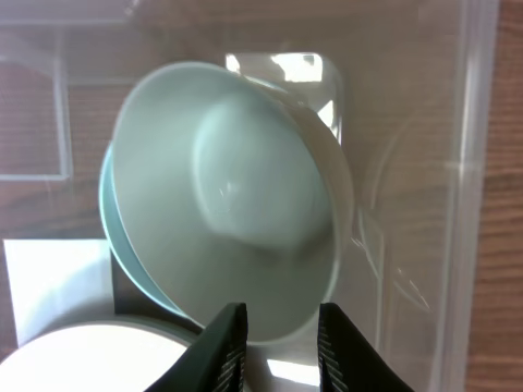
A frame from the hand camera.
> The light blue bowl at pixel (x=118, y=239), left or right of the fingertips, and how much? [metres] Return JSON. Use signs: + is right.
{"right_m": -0.077}
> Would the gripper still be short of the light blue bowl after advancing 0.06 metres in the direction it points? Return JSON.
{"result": true}
